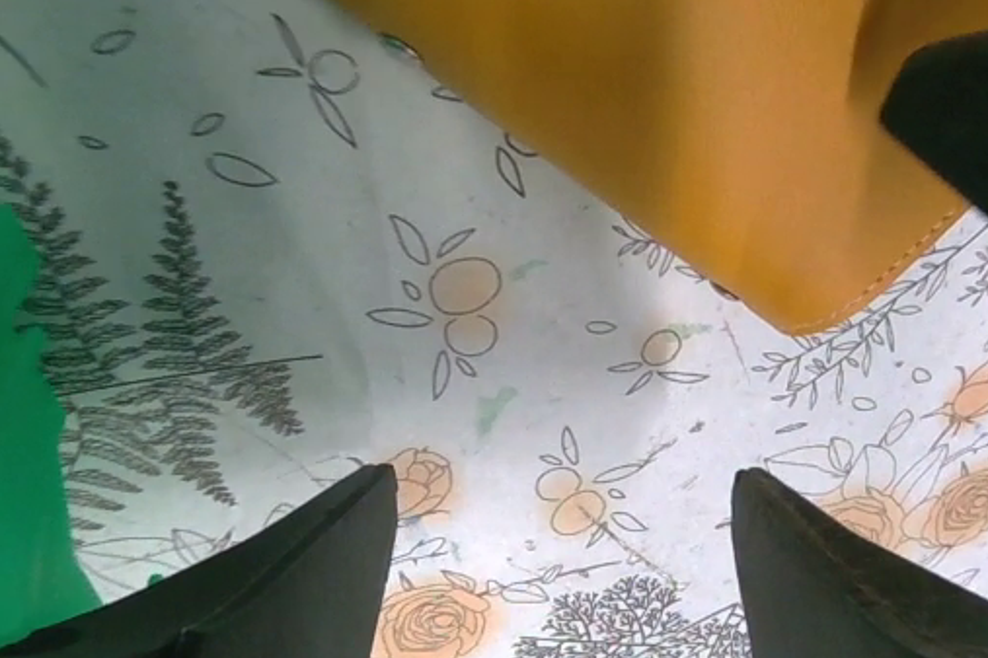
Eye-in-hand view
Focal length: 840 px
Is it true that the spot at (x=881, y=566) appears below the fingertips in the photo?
yes
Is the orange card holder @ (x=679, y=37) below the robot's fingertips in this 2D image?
no
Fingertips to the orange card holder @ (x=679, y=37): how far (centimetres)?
7.6 cm
